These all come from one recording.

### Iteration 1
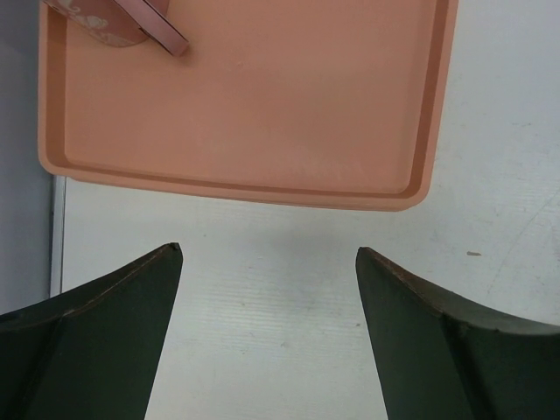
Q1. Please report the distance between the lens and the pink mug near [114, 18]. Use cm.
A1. 26.2 cm

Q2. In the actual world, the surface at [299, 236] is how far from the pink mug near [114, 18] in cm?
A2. 23.3 cm


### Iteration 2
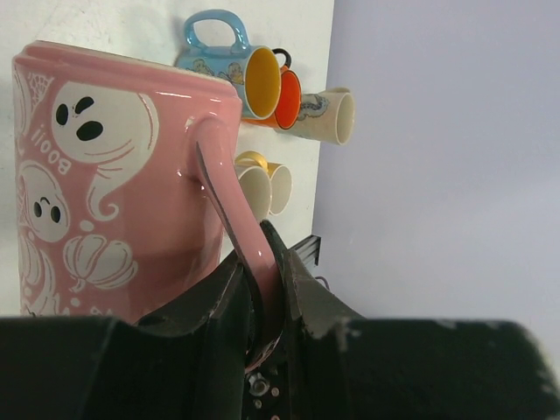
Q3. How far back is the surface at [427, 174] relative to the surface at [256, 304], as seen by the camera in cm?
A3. 69.8 cm

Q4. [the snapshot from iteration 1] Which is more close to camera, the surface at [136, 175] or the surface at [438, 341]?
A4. The surface at [438, 341]

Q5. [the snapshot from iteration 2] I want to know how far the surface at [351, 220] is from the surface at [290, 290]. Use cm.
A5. 86.8 cm

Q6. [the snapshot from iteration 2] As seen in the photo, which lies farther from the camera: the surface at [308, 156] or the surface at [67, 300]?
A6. The surface at [308, 156]

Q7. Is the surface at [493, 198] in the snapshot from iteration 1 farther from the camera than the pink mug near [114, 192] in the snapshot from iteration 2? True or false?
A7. True

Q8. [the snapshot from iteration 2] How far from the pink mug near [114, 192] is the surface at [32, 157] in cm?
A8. 3.1 cm

